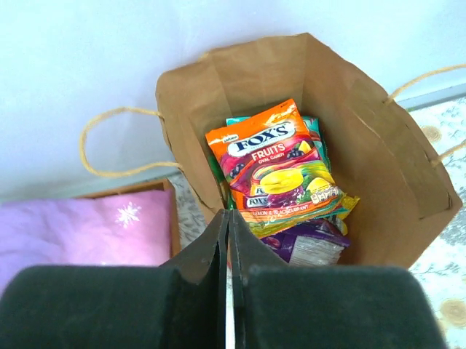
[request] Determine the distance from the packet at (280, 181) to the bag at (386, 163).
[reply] about 11.9 cm
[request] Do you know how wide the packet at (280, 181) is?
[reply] about 12.5 cm
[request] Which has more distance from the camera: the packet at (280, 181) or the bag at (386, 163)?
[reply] the packet
